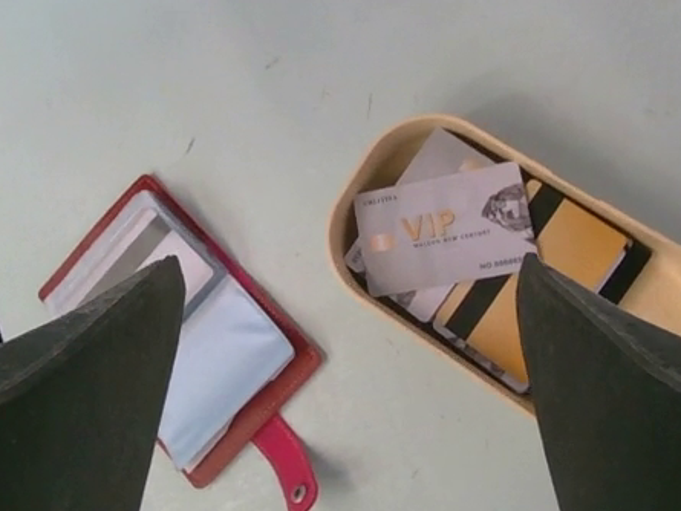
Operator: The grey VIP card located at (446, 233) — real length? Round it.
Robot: roughly 9 cm
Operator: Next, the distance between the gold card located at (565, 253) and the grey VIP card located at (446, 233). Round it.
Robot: roughly 6 cm
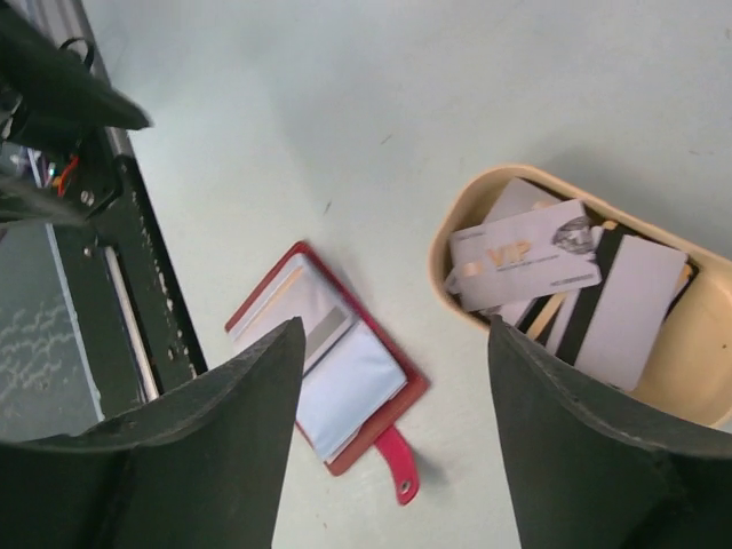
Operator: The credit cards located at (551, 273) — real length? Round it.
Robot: roughly 9 cm
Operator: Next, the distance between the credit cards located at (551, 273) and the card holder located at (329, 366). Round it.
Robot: roughly 18 cm
